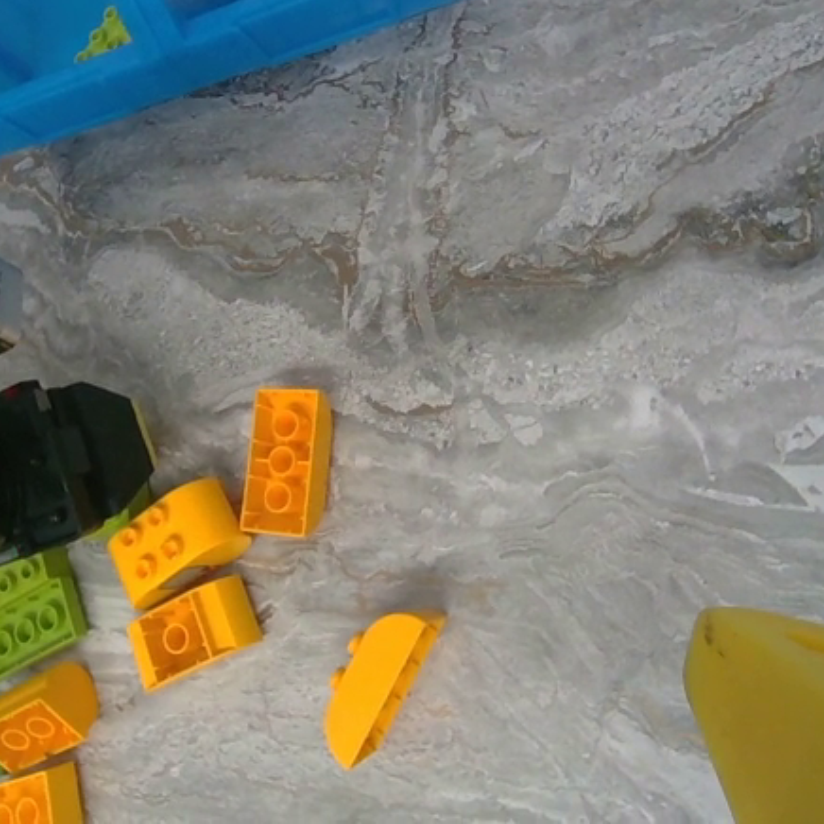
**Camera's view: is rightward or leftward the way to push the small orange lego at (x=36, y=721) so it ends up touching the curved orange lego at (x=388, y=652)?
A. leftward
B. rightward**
B

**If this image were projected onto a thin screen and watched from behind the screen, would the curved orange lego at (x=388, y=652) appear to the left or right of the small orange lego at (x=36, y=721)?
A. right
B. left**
B

